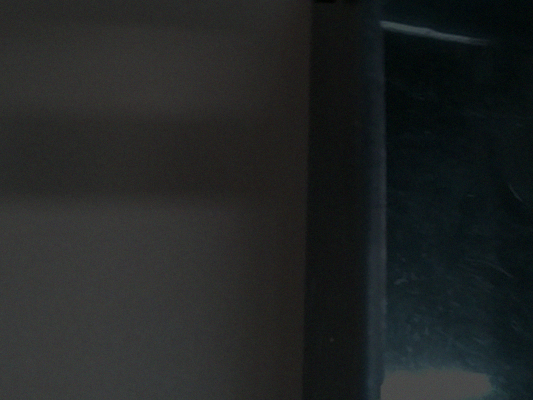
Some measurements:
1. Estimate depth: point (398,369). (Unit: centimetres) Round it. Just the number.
20
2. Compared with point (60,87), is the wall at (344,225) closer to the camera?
Yes.
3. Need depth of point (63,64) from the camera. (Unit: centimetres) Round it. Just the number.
20
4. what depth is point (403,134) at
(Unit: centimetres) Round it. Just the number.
21
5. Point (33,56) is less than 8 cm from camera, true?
No.
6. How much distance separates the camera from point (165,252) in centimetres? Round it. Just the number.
19
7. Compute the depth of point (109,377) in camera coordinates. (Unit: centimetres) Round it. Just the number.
18
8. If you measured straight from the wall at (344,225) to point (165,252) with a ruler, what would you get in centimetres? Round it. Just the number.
9
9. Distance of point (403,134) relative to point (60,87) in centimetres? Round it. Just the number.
13
